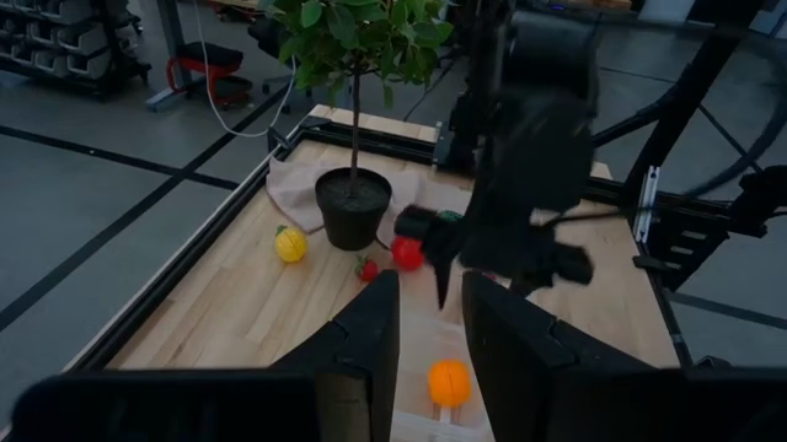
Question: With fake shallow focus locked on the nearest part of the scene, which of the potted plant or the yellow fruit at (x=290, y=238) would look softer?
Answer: the yellow fruit

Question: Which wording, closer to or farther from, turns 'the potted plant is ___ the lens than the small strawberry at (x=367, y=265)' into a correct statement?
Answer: closer to

